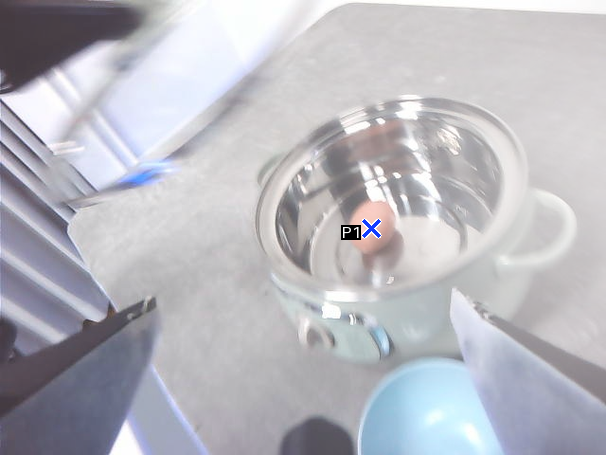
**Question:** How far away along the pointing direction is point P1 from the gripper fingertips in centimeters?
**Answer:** 26.4cm

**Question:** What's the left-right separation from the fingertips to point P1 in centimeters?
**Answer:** 5.9cm right

